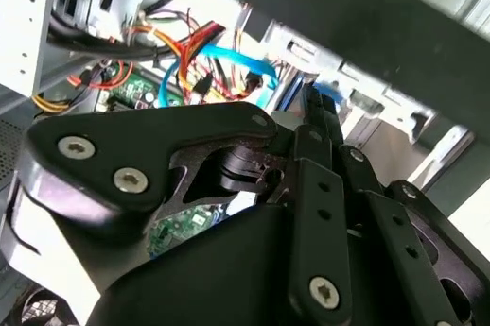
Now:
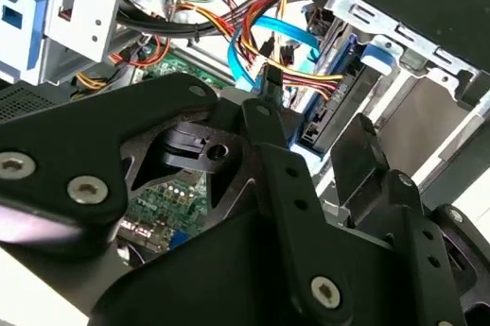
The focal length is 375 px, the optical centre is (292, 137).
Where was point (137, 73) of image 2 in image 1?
[102, 94]
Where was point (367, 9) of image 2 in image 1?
[305, 47]
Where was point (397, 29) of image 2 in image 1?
[341, 68]
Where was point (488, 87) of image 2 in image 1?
[445, 131]
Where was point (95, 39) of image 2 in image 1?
[22, 71]
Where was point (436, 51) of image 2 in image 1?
[384, 92]
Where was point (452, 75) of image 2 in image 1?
[406, 116]
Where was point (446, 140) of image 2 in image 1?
hidden
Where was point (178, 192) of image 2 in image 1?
hidden
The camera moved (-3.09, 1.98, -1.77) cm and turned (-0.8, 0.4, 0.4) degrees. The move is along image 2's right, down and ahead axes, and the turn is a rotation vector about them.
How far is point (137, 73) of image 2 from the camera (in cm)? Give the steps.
Same point in image 1: (102, 94)
Lens distortion: small
Corrected for the turn = (102, 94) rotated by (0.8, -0.4, -0.4) degrees = (98, 90)
Disparity in x = 98 - 137 = -39 px
Pixels from centre = 98 - 292 = -194 px
Depth = (focal length · move right - pixels from centre · move ahead) / disparity = (375 · (-3.09) - (-194) · (-1.77)) / (-39) = (-1158.75 - 343.38) / (-39) = -1502.13 / (-39) = 38.5 cm
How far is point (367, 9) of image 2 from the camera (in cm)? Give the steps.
Same point in image 1: (305, 47)
Lens distortion: small
Corrected for the turn = (305, 47) rotated by (0.8, -0.4, -0.4) degrees = (302, 41)
Disparity in x = 302 - 367 = -65 px
Pixels from centre = 302 - 292 = 10 px
Depth = (focal length · move right - pixels from centre · move ahead) / disparity = (375 · (-3.09) - 10 · (-1.77)) / (-65) = (-1158.75 - (-17.7)) / (-65) = -1141.05 / (-65) = 17.6 cm
